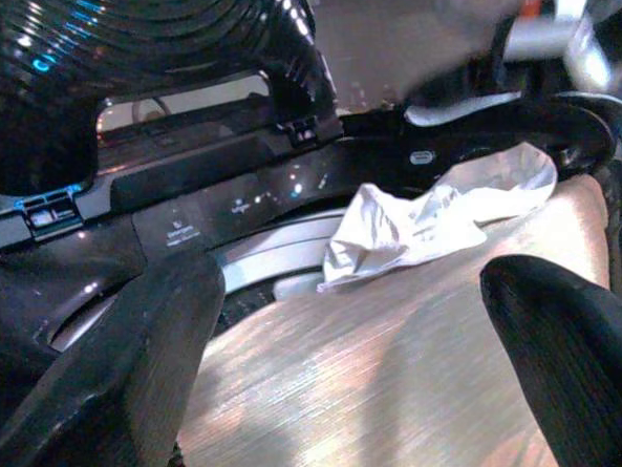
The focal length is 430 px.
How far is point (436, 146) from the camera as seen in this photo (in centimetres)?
50.1

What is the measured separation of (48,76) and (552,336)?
1.576ft

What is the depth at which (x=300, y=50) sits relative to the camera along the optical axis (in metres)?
0.57

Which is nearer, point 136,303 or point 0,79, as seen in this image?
point 136,303

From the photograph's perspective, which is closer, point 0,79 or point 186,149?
point 0,79

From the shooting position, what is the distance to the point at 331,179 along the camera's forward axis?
634 mm

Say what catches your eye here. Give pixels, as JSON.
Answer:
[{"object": "cloth", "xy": [405, 228]}]

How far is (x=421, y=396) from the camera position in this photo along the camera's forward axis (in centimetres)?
19.0

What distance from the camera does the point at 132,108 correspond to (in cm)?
48.2

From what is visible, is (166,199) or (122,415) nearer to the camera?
(122,415)

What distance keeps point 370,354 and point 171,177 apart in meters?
0.41

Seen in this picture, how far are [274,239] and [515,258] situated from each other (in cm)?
57.8

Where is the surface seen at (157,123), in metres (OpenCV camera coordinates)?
(-0.192, -0.138, 0.539)

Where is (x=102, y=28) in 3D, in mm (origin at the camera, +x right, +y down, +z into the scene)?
(-209, -206, 430)

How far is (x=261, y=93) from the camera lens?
1.849 ft

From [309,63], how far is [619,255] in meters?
0.43

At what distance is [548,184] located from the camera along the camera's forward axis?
0.28m

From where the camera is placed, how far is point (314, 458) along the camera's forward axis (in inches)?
6.45
